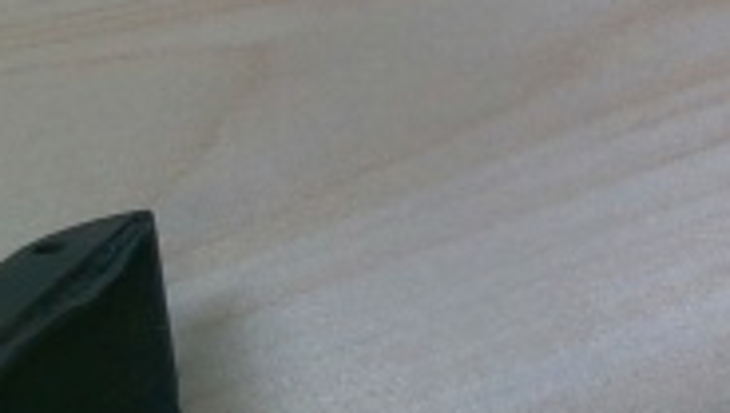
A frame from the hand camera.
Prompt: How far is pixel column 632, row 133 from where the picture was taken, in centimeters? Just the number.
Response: 10.9

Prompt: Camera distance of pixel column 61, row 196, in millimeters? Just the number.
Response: 117

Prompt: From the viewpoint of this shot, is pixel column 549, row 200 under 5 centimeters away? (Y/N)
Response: N

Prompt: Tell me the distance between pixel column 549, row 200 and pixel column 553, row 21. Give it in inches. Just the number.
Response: 1.1

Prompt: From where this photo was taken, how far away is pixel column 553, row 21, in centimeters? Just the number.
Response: 11.9

